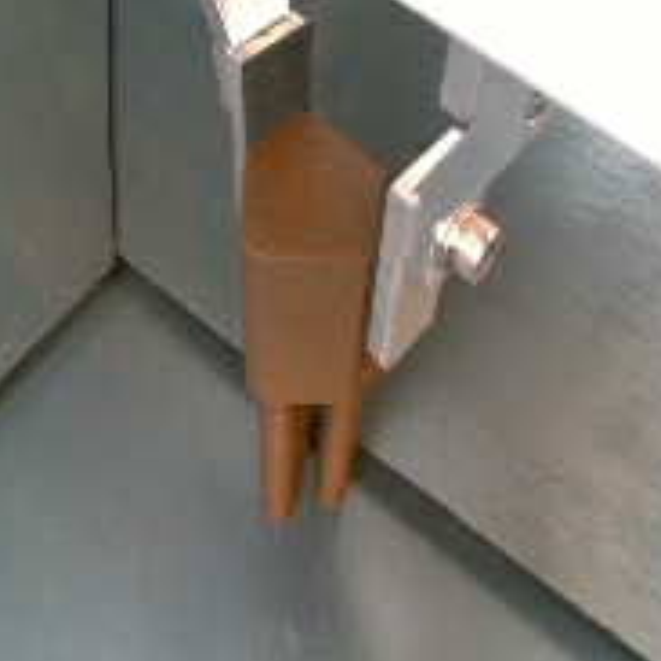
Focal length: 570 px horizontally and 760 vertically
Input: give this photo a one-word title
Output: gripped
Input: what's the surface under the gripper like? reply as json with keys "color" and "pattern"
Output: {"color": "grey", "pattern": "plain"}
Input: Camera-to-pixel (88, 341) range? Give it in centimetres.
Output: That's 23.1 cm.
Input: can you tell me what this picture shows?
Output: a metal gripper is holding a brown block with peg-like legs above a plain grey surface, next to grey walls.
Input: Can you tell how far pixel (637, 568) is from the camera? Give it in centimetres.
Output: About 17.4 cm.
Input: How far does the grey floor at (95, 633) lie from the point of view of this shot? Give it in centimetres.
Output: It's roughly 17.2 cm from the lens.
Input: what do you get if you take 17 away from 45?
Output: it's 28
